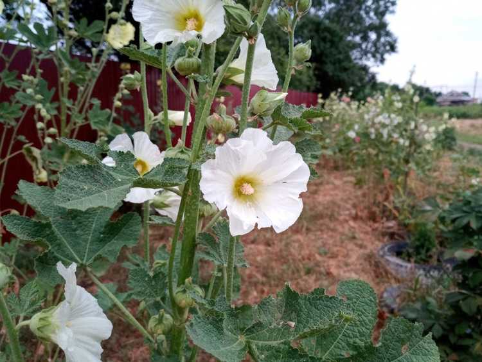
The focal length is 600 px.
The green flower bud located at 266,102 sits 554 millimeters from the camera.
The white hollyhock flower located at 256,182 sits 570 millimeters from the camera.
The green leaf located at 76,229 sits 606 millimeters from the camera.
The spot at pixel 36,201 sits 581 millimeters from the camera.
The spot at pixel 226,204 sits 525 millimeters from the camera.
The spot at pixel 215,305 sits 522 millimeters from the camera.
